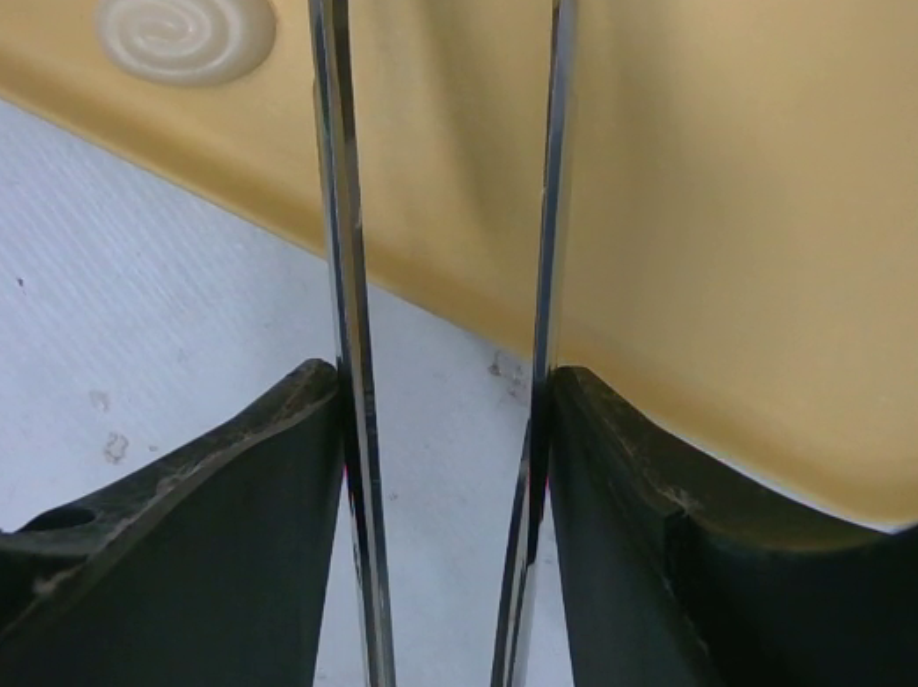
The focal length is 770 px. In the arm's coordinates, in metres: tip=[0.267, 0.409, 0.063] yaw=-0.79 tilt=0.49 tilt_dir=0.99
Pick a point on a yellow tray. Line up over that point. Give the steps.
Yellow tray: pixel (890, 229)
Where the gripper would land: (465, 288)
Error right in the picture ≈ 0.098 m
Error up in the picture ≈ 0.018 m
Picture right, in the arm's axes = (cos(yaw), sin(yaw)) = (cos(-0.79), sin(-0.79)) = (0.704, -0.710)
Picture up, in the arm's axes = (-sin(yaw), cos(yaw)) = (0.710, 0.704)
Move = error right * picture right + error up * picture up = 0.098 * (0.704, -0.710) + 0.018 * (0.710, 0.704) = (0.082, -0.057) m
New position = tip + move = (0.267, 0.409) + (0.082, -0.057) = (0.349, 0.352) m
Length of the move = sqrt(0.082^2 + (-0.057)^2) = 0.100 m
Lined up to begin with (within 0.02 m)? 0.100 >= 0.02, so no
